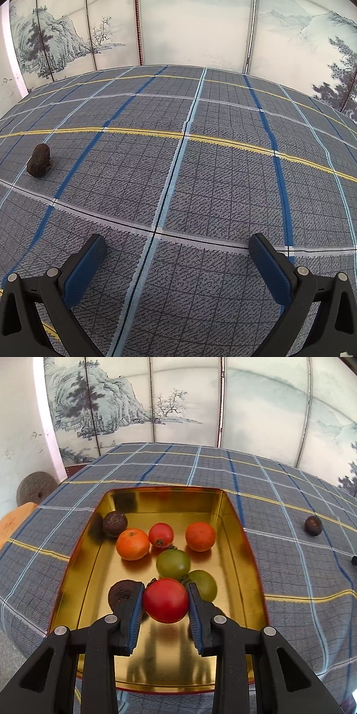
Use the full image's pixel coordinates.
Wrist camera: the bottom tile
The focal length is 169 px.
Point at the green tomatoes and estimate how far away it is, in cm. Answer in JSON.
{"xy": [173, 564], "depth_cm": 16.8}
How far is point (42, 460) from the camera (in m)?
1.16
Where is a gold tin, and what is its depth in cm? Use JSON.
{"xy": [235, 520], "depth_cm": 19.1}
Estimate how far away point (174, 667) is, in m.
0.12
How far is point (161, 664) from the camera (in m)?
0.13
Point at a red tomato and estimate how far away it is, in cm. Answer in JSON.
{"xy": [166, 600], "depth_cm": 9.9}
